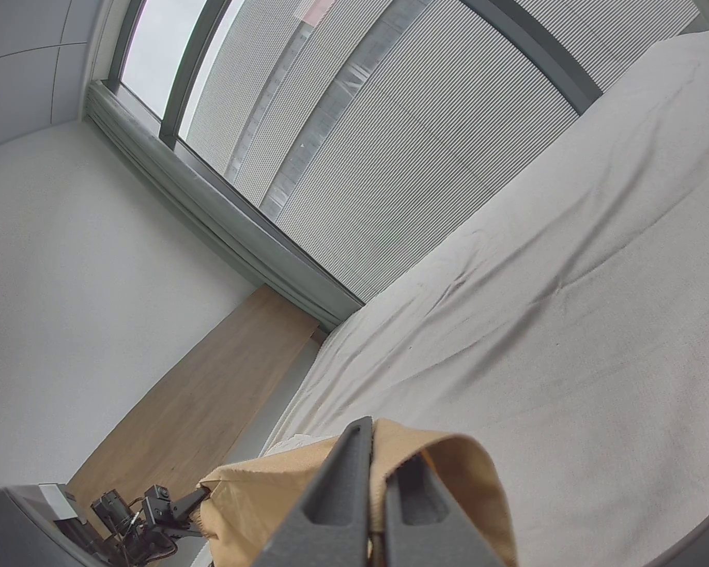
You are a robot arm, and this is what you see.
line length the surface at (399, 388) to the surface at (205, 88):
171.2 cm
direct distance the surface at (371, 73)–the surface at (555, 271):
103.4 cm
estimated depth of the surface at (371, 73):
90.6 cm
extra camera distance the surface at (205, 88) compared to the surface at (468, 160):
24.0 cm
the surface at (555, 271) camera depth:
32.7 cm
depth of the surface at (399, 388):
48.0 cm
